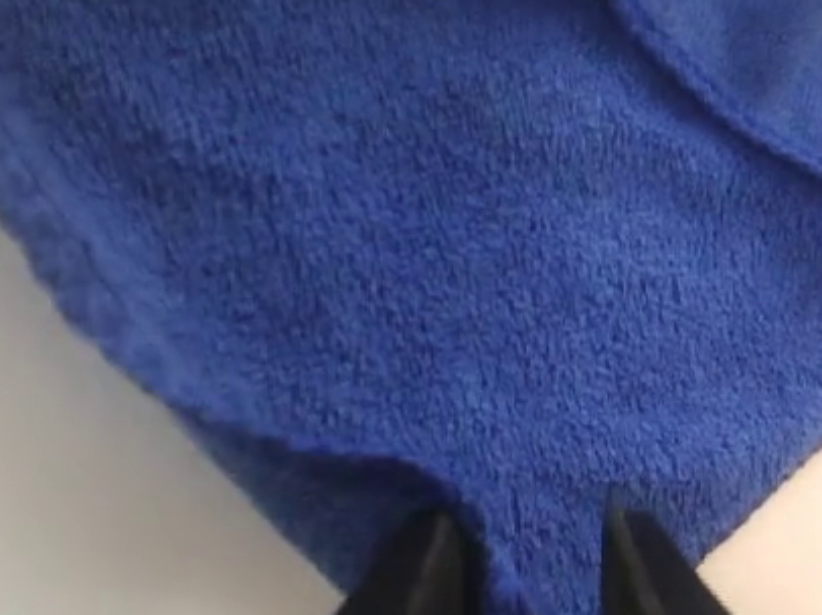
Suppose you drive the end effector forward by 2 inches. Would you still come up short of the towel at pixel [480, 181]? (Y/N)
Answer: N
Lateral offset, tool tip to the towel at pixel [480, 181]? Report lengths in inches.
Answer: left: 0.3
